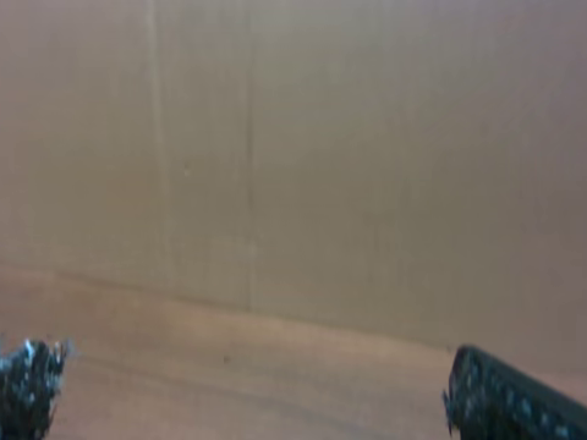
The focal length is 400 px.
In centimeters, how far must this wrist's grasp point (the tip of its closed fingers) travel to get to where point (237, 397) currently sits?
43.6

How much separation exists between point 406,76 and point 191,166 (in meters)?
0.31

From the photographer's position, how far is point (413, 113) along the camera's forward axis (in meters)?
0.47

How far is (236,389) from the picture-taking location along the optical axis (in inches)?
19.63

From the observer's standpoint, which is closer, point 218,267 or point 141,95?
point 141,95

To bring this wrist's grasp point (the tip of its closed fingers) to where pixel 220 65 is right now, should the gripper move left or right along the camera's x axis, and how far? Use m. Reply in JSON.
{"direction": "left", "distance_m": 0.084}

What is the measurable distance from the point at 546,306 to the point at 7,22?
83.4 centimetres

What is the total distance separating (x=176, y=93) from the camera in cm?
52.3

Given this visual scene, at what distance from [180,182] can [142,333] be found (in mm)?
236

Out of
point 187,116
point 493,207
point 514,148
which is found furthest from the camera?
point 187,116

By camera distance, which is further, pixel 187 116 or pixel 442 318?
pixel 442 318

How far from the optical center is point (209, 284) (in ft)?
2.12

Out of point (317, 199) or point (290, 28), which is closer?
point (290, 28)

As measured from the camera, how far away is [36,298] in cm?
65.7

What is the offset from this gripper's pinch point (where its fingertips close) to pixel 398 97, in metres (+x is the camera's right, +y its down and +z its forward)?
(0.126, -0.175, 0.368)

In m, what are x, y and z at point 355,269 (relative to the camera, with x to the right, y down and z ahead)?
(0.086, 0.070, 0.570)

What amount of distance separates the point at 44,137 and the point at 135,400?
0.43m

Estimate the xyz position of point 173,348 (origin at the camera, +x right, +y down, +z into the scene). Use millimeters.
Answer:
(-174, 186, 558)

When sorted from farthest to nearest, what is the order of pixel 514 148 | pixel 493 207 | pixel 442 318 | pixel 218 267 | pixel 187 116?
pixel 218 267 → pixel 442 318 → pixel 187 116 → pixel 493 207 → pixel 514 148

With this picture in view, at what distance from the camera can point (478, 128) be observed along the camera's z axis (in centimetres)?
45.6

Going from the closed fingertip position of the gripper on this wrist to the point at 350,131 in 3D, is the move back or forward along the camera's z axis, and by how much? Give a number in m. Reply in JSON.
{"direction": "forward", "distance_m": 0.396}

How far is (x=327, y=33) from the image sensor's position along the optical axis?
17.80 inches

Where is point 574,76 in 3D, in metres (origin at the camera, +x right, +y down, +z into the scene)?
(0.277, -0.142, 0.414)

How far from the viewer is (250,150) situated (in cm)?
53.3

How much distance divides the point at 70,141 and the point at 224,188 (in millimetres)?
266

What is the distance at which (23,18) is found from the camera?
53.2cm

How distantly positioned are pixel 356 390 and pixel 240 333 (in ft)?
0.61
